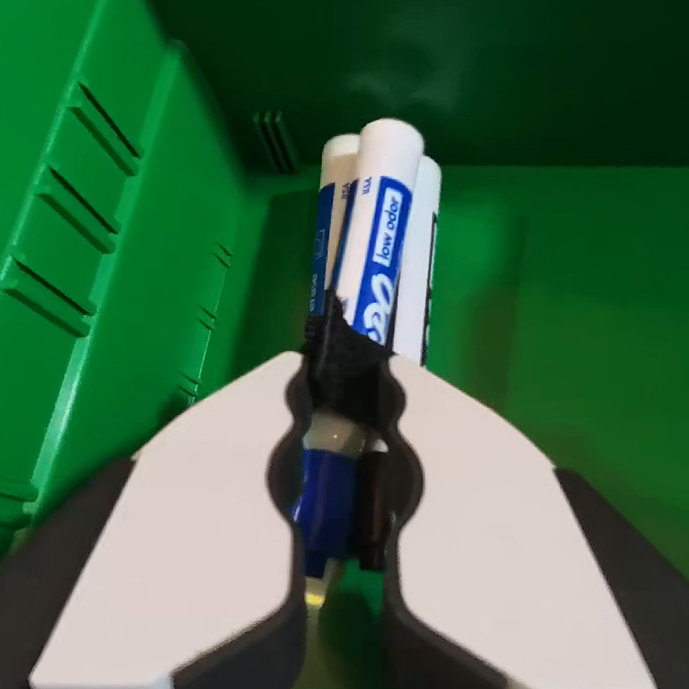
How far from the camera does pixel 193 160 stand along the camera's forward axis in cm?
19.0

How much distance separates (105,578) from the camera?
0.242ft

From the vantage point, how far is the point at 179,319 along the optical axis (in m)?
0.186

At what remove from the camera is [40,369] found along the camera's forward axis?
13.9 centimetres

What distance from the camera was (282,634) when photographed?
69 millimetres

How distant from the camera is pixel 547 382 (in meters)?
0.170

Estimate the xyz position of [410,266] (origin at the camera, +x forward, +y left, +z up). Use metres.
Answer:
(0.162, -0.017, 0.019)

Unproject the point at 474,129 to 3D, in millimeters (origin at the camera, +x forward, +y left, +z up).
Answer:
(191, -39, 64)

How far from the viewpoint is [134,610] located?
6.9 centimetres

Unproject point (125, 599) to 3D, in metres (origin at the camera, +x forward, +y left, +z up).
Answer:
(0.071, 0.026, -0.031)

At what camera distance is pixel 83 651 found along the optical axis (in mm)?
65

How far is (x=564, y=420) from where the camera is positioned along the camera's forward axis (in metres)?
0.165
